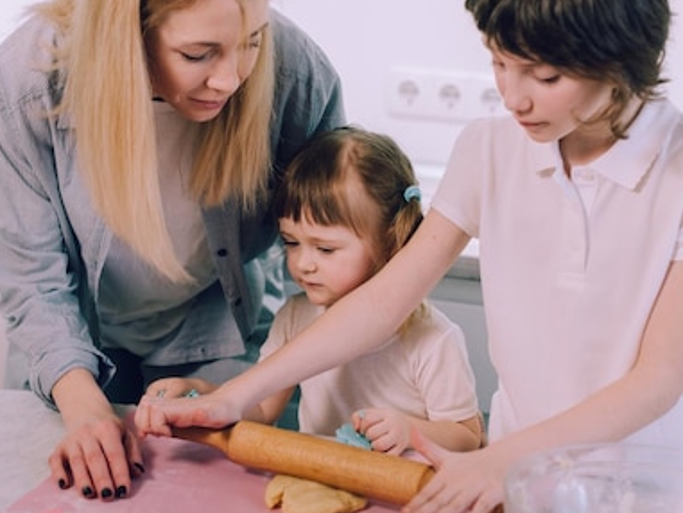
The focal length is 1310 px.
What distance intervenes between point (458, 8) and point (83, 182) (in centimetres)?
94

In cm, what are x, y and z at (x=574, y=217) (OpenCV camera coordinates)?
(23, -4, 129)

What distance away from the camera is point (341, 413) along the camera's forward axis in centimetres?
156

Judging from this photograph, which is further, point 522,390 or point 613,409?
point 522,390

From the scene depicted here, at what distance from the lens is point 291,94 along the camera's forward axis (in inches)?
64.1

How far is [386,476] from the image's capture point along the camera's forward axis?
46.1 inches

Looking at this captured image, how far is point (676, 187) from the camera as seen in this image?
1.24 meters

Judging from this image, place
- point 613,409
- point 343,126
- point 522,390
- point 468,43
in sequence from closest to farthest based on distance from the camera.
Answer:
point 613,409 → point 522,390 → point 343,126 → point 468,43

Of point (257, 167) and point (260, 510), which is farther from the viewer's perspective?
point (257, 167)

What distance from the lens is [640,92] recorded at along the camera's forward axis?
3.86 feet

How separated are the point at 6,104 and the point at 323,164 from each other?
38 centimetres

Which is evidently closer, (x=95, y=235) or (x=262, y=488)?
(x=262, y=488)

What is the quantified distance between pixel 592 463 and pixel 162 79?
0.63 metres

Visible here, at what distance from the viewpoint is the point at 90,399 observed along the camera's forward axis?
4.45 ft

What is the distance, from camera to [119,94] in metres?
1.40

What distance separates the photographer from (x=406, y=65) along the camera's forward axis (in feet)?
7.55

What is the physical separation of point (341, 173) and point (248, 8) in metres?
0.24

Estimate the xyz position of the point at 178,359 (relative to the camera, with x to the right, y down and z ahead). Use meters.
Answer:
(-0.22, 0.14, 1.74)

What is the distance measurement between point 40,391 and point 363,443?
1.17 feet

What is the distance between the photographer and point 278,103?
1616mm

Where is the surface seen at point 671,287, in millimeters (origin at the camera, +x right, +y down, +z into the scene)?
(304, 29, 1222)

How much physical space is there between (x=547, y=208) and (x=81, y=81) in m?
0.52

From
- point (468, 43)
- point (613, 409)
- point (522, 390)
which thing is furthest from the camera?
point (468, 43)
